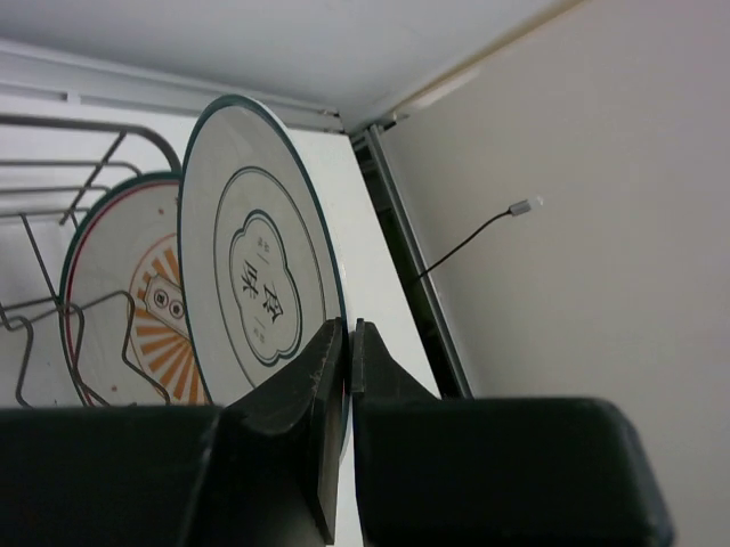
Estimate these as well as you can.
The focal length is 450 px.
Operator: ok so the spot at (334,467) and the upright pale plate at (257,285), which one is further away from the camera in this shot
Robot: The upright pale plate at (257,285).
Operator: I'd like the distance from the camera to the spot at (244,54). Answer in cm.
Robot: 51.5 cm.
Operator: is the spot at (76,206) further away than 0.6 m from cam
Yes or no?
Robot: No.
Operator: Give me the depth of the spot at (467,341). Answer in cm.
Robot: 88.8 cm.
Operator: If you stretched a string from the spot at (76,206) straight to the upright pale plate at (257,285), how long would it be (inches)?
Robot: 9.5 in.
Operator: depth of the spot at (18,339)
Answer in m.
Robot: 0.296 m.
